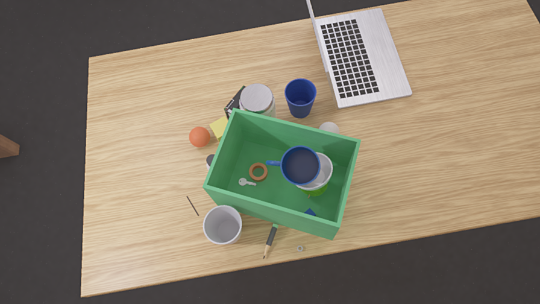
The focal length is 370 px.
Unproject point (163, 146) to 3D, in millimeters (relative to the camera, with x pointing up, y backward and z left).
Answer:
(14, -1015, 297)

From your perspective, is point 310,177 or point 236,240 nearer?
point 310,177

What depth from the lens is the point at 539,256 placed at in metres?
1.650

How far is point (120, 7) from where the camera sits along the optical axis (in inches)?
93.93

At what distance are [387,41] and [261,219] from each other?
63.8 centimetres

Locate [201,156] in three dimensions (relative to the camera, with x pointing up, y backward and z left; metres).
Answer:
(-0.012, -0.996, 0.186)

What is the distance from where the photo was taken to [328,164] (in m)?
0.852

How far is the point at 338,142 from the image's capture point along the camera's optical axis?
2.717ft

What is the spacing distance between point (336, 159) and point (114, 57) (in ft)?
2.485

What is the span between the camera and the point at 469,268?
165.0 centimetres

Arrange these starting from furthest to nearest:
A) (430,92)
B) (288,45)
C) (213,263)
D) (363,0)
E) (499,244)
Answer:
(363,0)
(499,244)
(288,45)
(430,92)
(213,263)

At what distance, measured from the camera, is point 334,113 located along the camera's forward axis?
3.340 feet

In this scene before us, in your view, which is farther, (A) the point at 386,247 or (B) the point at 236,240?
(A) the point at 386,247

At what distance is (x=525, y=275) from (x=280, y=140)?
4.701 ft

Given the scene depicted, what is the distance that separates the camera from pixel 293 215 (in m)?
0.761

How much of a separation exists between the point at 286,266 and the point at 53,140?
4.793 ft

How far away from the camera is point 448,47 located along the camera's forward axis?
1.073 m
